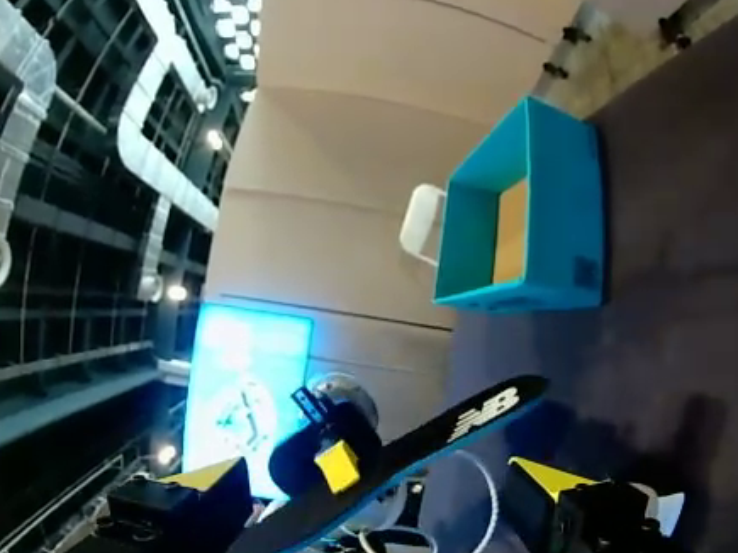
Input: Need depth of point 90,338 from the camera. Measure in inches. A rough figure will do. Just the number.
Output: 169
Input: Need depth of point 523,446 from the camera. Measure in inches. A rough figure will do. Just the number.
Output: 21
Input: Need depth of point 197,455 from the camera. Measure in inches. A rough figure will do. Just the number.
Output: 64
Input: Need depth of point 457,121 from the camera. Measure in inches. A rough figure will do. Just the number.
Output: 90
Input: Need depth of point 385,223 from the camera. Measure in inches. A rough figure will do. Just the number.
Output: 85
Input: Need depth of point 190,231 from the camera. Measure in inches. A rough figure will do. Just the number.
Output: 236
